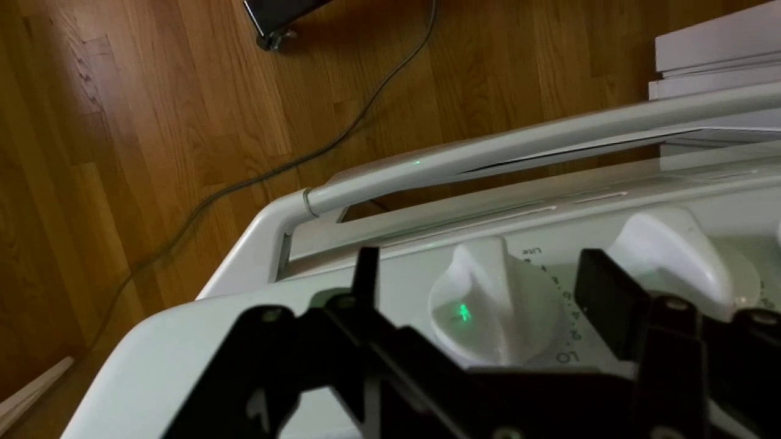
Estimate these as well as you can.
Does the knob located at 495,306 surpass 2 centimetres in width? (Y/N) Y
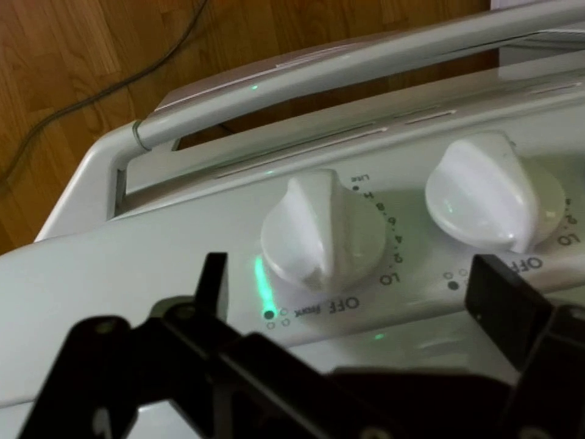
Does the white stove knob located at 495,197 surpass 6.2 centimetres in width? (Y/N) N
